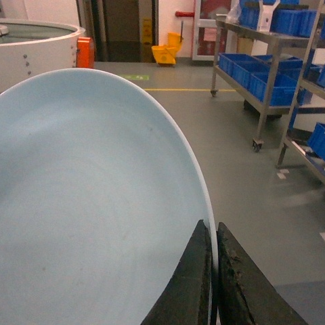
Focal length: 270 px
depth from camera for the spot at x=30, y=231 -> Maybe 0.143 m.
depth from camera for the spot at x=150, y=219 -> Maybe 0.118 m.
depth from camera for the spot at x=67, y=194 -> Maybe 0.140 m.
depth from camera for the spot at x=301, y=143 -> Maybe 1.951 m.
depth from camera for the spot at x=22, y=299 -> Maybe 0.130 m.
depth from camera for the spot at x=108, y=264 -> Maybe 0.119 m.
